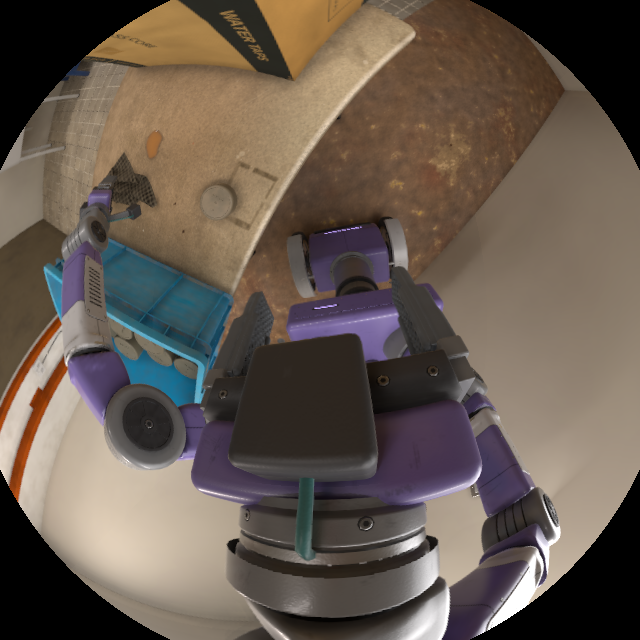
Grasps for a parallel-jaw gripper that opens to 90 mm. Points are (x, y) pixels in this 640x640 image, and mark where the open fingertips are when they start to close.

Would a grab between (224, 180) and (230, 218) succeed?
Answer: Yes

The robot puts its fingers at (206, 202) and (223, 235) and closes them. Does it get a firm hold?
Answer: No

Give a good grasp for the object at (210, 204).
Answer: [[214, 182], [226, 218]]

